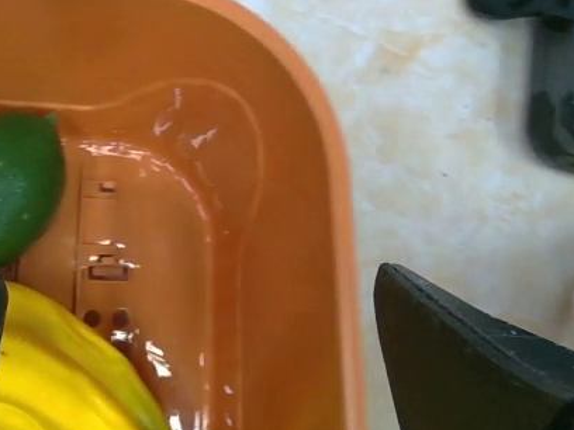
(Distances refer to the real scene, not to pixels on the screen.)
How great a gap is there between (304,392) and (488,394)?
0.147 meters

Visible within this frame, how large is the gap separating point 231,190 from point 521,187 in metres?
0.241

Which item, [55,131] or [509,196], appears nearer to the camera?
[55,131]

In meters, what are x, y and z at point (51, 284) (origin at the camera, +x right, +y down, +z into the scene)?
(-0.129, 0.038, 0.319)

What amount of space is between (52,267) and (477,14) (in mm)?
363

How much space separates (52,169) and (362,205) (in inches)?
8.32

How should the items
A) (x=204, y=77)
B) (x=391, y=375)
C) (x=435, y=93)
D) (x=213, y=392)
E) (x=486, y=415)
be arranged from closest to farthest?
(x=486, y=415)
(x=391, y=375)
(x=204, y=77)
(x=213, y=392)
(x=435, y=93)

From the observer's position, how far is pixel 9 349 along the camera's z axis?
0.242m

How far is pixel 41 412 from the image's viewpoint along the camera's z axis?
24.8cm

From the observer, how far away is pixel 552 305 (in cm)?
44.6

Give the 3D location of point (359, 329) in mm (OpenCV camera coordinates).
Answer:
(24, 39, 215)

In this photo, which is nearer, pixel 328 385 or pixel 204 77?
pixel 328 385

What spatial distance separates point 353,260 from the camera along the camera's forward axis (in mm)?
219

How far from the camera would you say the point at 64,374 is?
25.0 centimetres

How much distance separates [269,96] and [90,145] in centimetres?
14.3

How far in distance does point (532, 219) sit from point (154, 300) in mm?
276

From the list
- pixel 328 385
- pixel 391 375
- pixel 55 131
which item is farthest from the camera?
pixel 55 131

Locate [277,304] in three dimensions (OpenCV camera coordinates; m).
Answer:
(-0.005, 0.038, 0.265)

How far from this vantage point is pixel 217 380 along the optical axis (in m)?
0.334

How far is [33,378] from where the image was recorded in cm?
24.4

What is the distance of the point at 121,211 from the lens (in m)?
0.339

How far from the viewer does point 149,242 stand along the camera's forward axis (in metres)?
0.341

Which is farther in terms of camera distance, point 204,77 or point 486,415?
point 204,77
